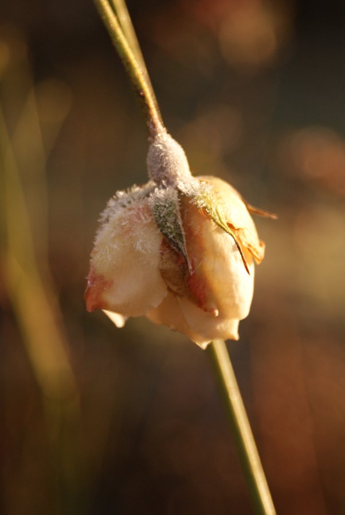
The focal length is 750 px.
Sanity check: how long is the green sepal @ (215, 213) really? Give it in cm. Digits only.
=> 2
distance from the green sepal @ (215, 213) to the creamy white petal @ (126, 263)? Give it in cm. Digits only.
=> 2
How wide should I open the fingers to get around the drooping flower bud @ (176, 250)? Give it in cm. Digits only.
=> 3
